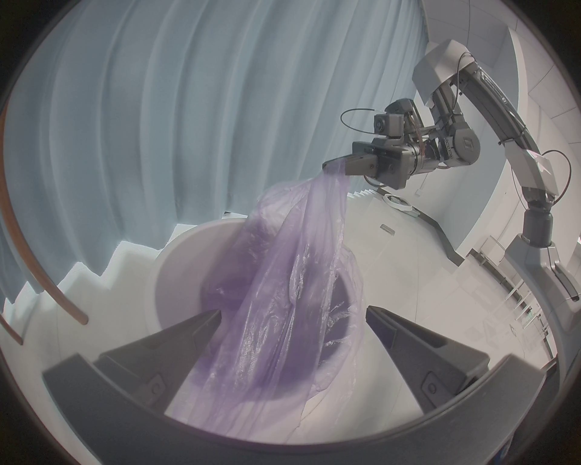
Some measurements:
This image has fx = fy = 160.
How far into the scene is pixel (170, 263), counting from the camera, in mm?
147 mm
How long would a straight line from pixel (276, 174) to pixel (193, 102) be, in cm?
45.0 cm
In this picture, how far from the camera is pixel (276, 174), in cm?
68.9 cm
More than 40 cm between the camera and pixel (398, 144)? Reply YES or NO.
NO
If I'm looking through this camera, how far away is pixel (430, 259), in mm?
822 mm
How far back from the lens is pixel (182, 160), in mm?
365 mm
